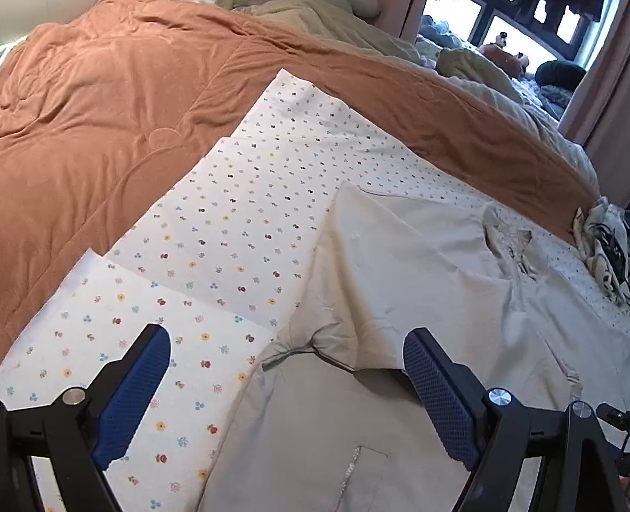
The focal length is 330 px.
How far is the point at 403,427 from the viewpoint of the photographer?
9.43 inches

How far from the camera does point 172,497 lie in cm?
15.5

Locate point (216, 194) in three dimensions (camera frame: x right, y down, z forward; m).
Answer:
(-0.117, -0.074, 0.374)

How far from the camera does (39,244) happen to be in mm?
236

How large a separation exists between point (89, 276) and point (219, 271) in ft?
0.401

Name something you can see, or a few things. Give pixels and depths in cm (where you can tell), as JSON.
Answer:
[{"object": "quilt", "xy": [83, 108], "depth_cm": 37.2}, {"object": "small bag", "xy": [606, 247]}, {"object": "patterned sheet", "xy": [200, 220], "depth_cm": 33.5}, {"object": "bed", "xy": [546, 135], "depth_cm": 69.6}]

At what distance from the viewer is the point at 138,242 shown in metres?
0.286

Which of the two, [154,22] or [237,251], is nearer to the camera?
[237,251]

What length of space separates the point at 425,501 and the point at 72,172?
19.62 inches

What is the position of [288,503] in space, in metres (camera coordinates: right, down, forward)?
(-0.013, 0.164, 0.172)

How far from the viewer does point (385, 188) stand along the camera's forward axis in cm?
51.5

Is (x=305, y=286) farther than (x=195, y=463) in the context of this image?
Yes

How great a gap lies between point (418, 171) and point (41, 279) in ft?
1.979

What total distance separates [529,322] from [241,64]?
632 millimetres

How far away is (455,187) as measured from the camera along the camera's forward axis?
23.63 inches

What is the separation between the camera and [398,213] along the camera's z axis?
0.463m

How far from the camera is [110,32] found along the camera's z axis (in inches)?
18.62

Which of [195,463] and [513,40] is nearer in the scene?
[195,463]
